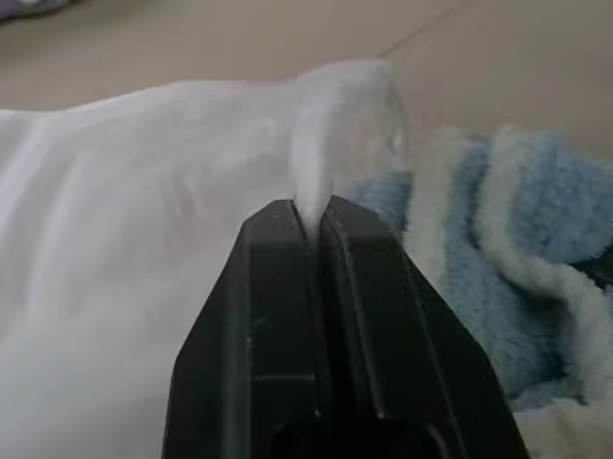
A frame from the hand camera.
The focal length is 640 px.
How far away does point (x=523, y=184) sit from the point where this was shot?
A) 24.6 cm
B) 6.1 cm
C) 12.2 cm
C
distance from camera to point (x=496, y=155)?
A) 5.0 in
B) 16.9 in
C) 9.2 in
A
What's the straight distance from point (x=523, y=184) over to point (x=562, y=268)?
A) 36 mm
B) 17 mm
B
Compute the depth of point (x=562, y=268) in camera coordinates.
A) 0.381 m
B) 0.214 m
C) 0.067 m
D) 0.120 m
D
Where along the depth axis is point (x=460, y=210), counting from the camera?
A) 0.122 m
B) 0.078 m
A
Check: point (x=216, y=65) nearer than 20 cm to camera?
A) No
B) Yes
A
